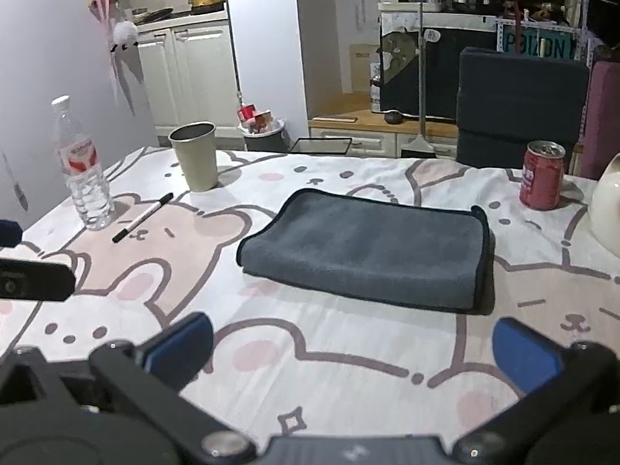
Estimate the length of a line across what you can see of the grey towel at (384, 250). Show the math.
Actual span ≈ 30.0 cm
Edges: (249, 236), (490, 261)
Span in the image = √((490 - 249)² + (261 - 236)²) = 242 px
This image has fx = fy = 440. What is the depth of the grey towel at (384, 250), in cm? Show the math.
Depth = focal length · actual span / span in the image = 440 · 30.0 / 242 = 54.5 cm
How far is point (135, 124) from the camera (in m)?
1.278
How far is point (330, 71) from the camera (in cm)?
258.7
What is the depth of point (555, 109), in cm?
113.7
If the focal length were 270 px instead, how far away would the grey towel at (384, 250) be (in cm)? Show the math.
Depth = focal length · actual span / span in the image = 270 · 30.0 / 242 = 33.5 cm
